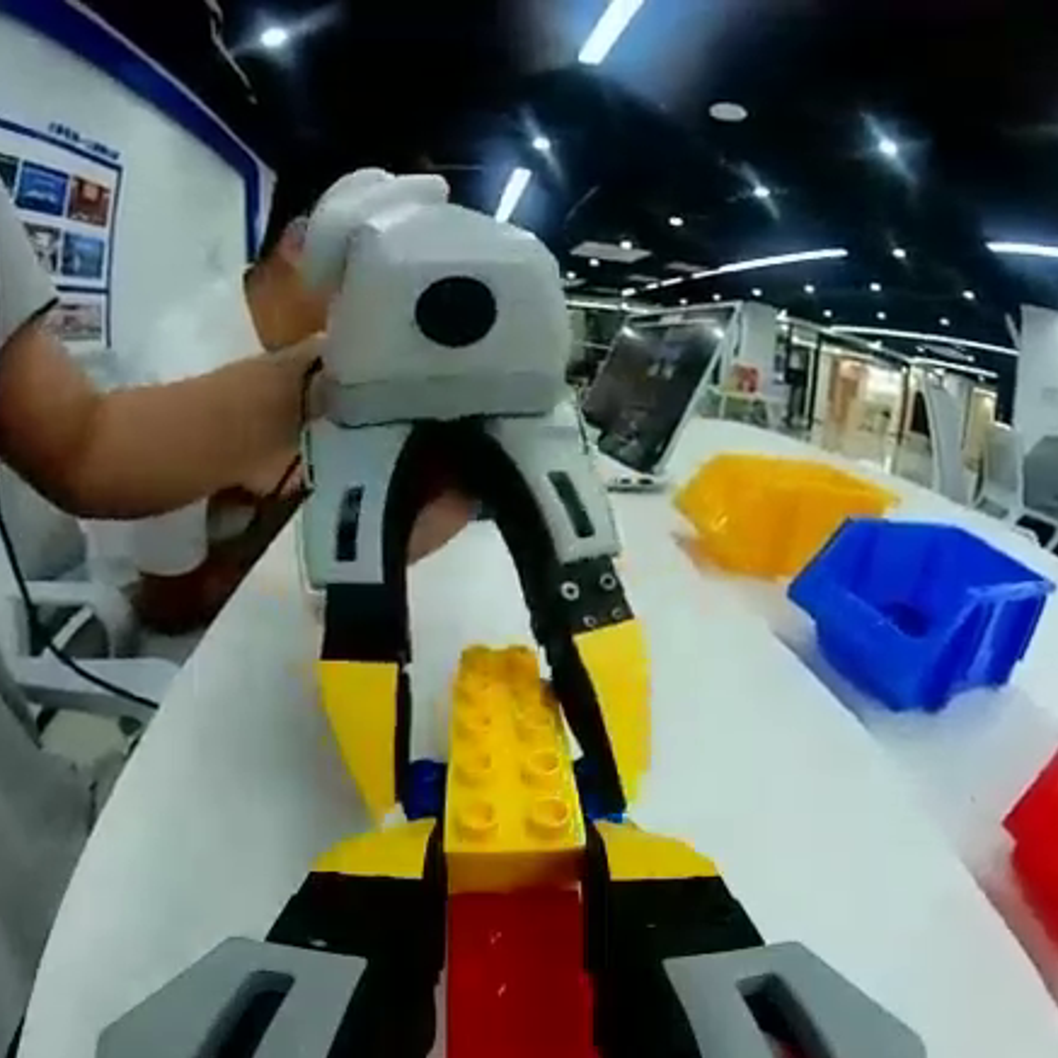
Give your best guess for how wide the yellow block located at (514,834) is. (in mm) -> 30
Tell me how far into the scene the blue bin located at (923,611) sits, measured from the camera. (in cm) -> 29.4
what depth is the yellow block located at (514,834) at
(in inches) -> 4.1
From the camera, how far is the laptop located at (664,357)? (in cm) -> 64.6
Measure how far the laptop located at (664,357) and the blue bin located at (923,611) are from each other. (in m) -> 0.499
